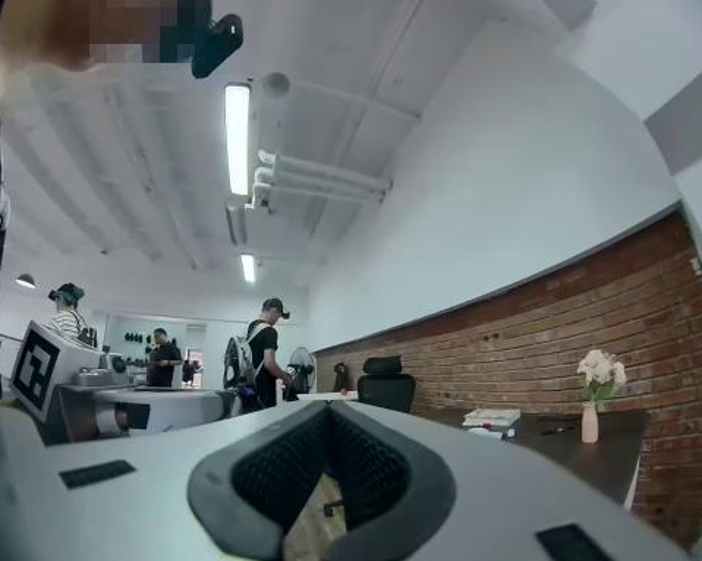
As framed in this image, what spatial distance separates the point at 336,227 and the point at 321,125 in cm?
165.5

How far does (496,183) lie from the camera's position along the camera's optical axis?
1100 millimetres

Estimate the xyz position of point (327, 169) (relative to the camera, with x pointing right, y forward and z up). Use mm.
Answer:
(-214, 2015, 1075)

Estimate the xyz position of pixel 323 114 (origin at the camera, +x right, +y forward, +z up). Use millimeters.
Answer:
(-248, 1911, 1639)

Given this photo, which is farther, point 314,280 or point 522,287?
point 314,280

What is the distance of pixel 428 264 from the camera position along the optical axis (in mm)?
1630

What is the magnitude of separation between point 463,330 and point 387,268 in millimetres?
994

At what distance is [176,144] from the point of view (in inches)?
79.70

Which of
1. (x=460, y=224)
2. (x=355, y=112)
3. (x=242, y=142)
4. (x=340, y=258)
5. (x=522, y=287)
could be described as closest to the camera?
(x=522, y=287)

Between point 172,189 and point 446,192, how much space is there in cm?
359.5

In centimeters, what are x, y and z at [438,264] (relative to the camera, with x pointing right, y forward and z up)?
(62.3, 153.1, 11.7)

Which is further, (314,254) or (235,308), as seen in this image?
(235,308)

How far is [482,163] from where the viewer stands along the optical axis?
46.42 inches

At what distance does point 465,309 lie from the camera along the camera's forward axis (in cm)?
142.3

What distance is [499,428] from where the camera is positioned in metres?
0.81

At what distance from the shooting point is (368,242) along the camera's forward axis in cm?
266.0

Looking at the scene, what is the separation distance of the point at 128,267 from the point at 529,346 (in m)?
7.90

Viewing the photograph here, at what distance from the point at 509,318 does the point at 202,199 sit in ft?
13.26

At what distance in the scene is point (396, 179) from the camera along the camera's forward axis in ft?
7.07

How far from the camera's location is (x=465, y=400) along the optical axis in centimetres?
128.7

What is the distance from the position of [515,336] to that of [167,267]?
6941mm

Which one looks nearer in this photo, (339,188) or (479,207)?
(479,207)

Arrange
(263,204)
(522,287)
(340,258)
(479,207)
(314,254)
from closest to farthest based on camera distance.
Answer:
1. (522,287)
2. (479,207)
3. (263,204)
4. (340,258)
5. (314,254)
